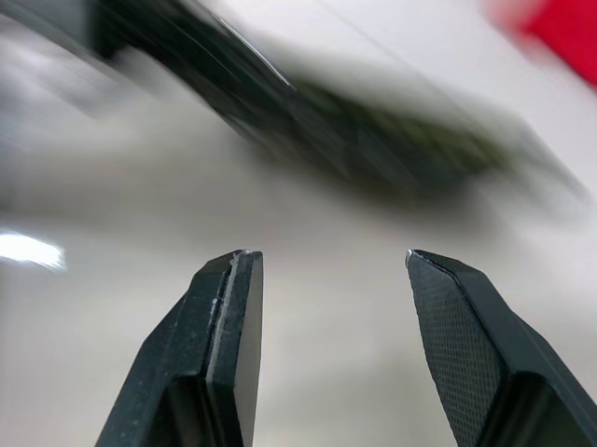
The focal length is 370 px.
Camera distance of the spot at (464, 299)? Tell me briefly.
Its depth is about 7.0cm.
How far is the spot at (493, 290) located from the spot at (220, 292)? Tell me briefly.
Looks like 5.3cm.
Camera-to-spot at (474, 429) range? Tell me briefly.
The camera is 6.5cm from the spot at (474, 429).
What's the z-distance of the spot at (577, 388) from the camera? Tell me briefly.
It's about 5.8cm away.
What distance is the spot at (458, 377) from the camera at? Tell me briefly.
It's about 7.1cm away.
